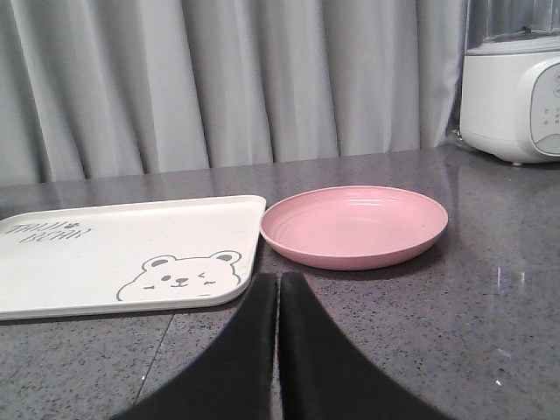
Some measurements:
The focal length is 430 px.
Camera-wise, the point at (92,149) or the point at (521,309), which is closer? the point at (521,309)
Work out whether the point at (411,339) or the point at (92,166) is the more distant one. the point at (92,166)
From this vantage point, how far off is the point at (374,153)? 33.5in
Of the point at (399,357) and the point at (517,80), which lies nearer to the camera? the point at (399,357)
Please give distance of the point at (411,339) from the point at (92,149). 29.9in
